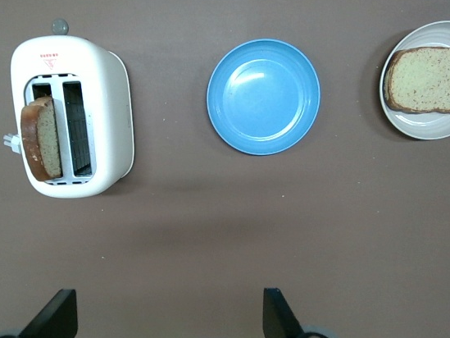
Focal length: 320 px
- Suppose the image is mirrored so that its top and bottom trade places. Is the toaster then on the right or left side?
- Left
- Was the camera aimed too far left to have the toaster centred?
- No
